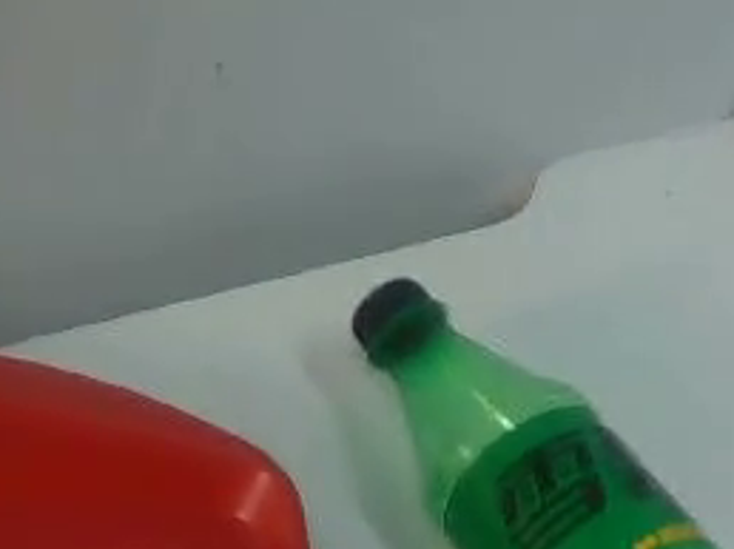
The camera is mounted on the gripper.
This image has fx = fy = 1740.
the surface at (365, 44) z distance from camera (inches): 24.3
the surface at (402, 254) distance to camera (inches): 26.4
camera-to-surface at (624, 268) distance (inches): 27.3
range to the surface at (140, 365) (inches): 23.1
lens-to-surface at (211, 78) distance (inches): 23.0
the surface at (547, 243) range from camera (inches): 27.4
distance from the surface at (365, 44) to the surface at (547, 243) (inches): 5.0
